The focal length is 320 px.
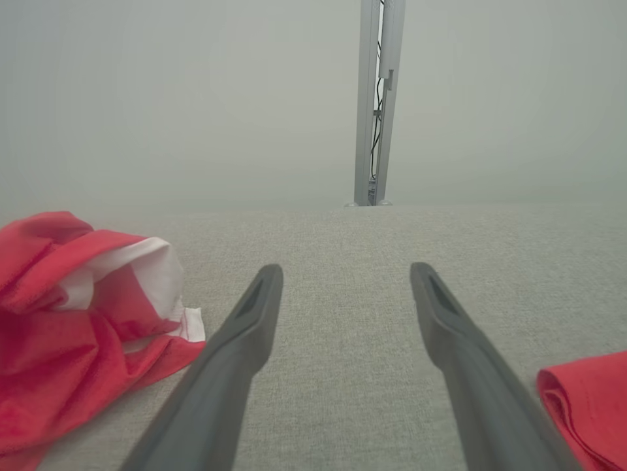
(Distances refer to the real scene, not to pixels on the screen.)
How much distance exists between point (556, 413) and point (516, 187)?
64.7cm

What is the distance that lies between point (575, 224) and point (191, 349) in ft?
1.338

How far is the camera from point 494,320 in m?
0.222

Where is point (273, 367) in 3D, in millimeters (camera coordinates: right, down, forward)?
(-24, 80, 204)

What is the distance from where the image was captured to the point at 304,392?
18.9 cm

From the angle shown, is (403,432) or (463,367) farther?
(403,432)

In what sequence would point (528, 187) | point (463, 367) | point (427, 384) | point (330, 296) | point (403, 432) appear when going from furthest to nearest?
1. point (528, 187)
2. point (330, 296)
3. point (427, 384)
4. point (403, 432)
5. point (463, 367)

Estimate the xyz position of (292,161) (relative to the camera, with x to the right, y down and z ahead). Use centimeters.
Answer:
(-4.1, -14.7, 64.9)

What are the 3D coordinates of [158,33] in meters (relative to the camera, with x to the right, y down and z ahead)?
(-0.243, -0.317, 0.521)

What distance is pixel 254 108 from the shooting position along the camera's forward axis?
0.591 m

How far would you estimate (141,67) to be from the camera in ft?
1.795

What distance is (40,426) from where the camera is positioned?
160mm

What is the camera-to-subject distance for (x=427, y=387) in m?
0.185

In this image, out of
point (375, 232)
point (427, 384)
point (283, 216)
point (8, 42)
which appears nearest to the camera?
point (427, 384)

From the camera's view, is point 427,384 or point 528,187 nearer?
point 427,384

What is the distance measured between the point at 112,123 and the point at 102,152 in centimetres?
6.2

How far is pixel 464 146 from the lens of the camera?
0.637 m

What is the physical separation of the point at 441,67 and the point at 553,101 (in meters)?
0.243

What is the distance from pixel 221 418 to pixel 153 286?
0.469ft

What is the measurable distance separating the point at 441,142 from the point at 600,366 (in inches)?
21.67

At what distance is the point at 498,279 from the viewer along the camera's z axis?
0.261m

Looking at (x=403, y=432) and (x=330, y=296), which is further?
(x=330, y=296)

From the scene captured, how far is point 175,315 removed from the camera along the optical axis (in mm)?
218
